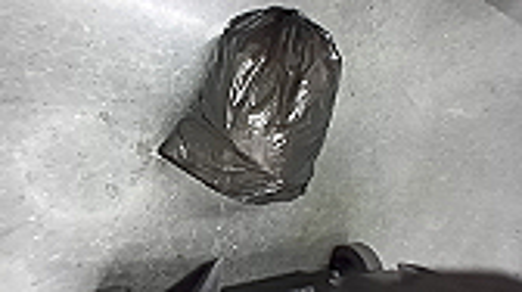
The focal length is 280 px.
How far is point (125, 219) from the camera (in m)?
0.564
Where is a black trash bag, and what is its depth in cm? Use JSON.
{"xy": [271, 100], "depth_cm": 42.1}
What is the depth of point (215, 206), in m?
0.640
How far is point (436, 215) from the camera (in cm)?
102.0
